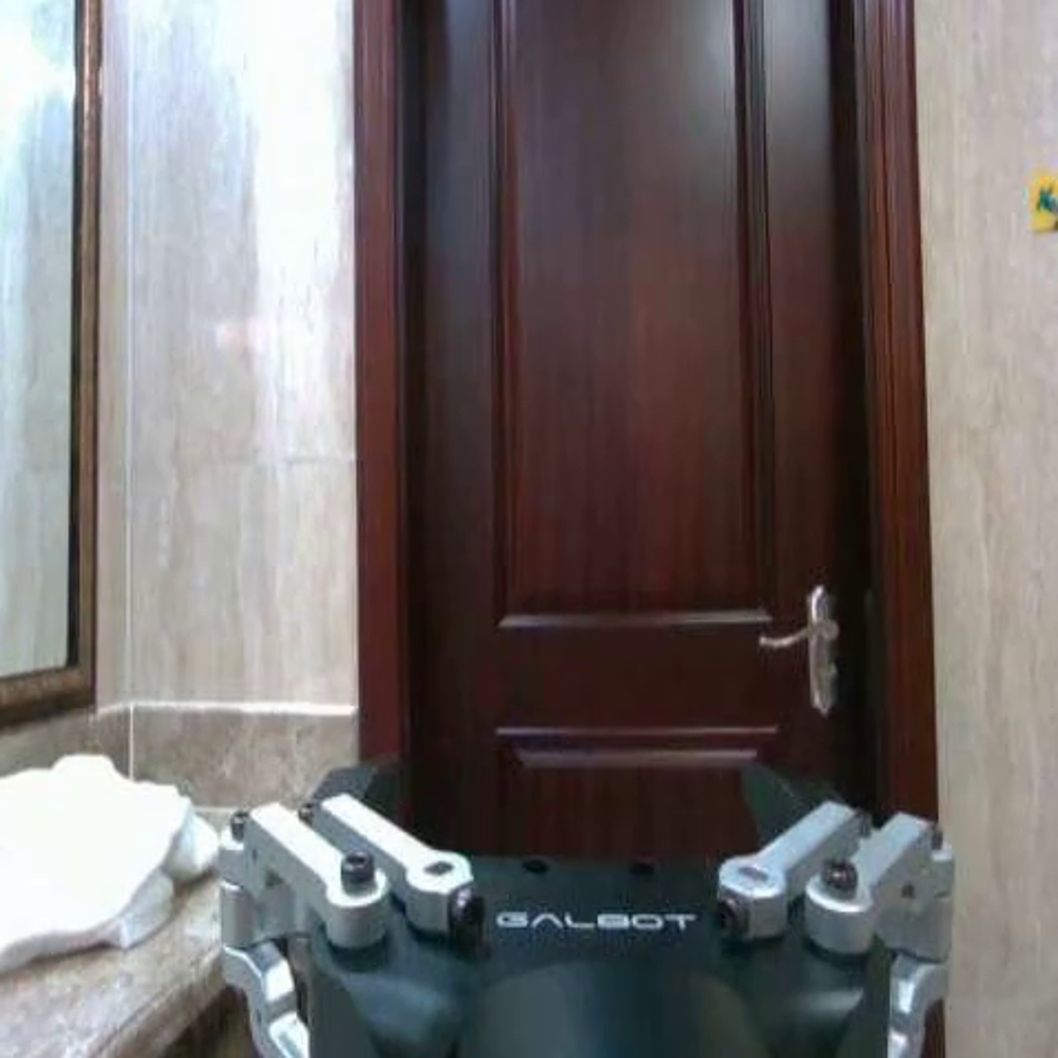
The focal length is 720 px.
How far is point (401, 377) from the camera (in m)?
1.11
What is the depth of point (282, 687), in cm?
111.7
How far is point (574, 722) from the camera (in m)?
1.17
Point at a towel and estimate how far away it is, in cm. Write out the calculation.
Pixel: (63, 859)
Edge pixels: (37, 769), (79, 950)
Size in pixels = √((79 - 37)² + (950 - 769)²) = 186 px
Actual size ≈ 18.7 cm
Distance = focal length × actual size / size in pixels = 720 × 18.7 / 186 = 72.4 cm
